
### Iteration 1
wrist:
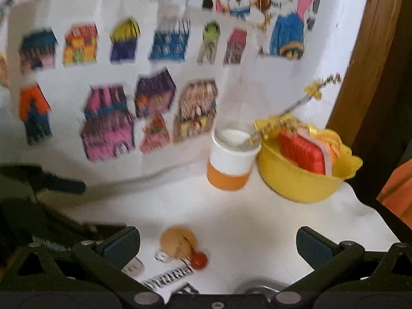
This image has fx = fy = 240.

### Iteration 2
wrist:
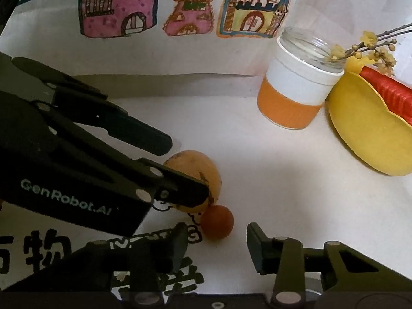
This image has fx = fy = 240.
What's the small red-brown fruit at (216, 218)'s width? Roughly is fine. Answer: Looks like 24 millimetres.
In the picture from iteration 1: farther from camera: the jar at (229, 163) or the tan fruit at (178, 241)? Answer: The jar is the farther one.
